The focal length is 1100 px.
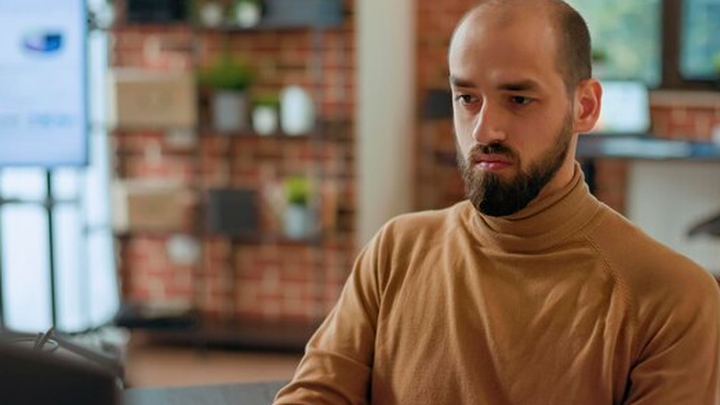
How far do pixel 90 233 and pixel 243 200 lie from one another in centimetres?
68

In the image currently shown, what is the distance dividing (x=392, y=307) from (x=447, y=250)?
0.11 m

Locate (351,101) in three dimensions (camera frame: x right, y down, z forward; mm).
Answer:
(-38, -431, 4671)

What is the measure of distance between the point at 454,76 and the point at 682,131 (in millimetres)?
4408

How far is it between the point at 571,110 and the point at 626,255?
0.19 m

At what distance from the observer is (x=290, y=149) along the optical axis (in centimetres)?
482

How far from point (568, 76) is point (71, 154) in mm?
2290

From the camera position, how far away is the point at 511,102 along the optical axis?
1.30 meters

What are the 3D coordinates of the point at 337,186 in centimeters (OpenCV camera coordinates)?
(-10, -7, 475)

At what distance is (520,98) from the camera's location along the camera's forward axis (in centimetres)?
130

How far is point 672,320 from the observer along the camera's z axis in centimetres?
124

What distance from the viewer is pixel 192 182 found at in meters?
4.91

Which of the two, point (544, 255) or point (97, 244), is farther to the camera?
point (97, 244)

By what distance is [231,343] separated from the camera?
15.5 ft

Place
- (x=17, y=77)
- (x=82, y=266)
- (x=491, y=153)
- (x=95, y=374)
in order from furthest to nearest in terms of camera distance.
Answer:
1. (x=82, y=266)
2. (x=17, y=77)
3. (x=491, y=153)
4. (x=95, y=374)

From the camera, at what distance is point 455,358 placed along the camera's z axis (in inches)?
53.9

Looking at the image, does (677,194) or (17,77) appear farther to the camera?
(677,194)

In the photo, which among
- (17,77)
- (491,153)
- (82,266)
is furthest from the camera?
(82,266)

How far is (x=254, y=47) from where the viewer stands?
485 cm

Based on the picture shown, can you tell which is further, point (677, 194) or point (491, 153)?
point (677, 194)

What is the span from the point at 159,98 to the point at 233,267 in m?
0.83

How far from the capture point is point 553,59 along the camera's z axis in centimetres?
130

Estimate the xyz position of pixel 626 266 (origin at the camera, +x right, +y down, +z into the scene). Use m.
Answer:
(0.32, 0.08, 1.30)
